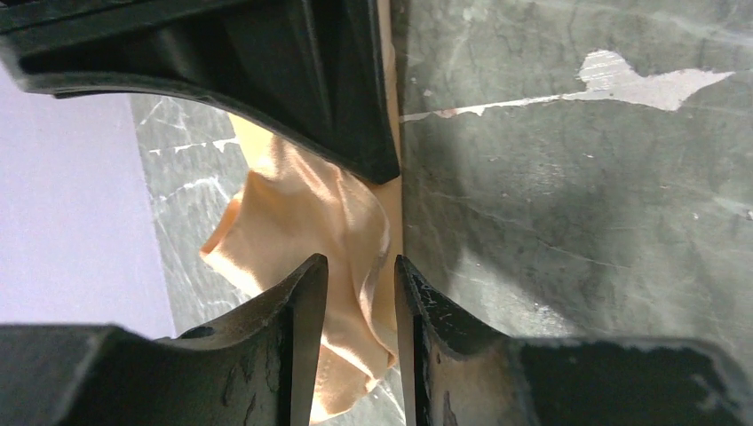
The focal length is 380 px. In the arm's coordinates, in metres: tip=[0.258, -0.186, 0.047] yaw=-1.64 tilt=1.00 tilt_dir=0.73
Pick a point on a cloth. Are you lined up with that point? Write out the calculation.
Cloth: pixel (305, 210)
Where the gripper would land if it went straight down: (423, 240)
Gap right in the picture ≈ -0.024 m
Gap up in the picture ≈ 0.016 m
Picture right, in the arm's axes = (cos(yaw), sin(yaw)) = (cos(-1.64), sin(-1.64)) = (-0.069, -0.998)
Picture up, in the arm's axes = (-sin(yaw), cos(yaw)) = (0.998, -0.069)
Move = gap right * picture right + gap up * picture up = -0.024 * (-0.069, -0.998) + 0.016 * (0.998, -0.069) = (0.018, 0.023) m
Goal = tip + move = (0.258, -0.186) + (0.018, 0.023) = (0.276, -0.163) m
Length of the move = sqrt(0.018^2 + 0.023^2) = 0.029 m
Lined up (within 0.02 m)? 0.029 >= 0.02, so no
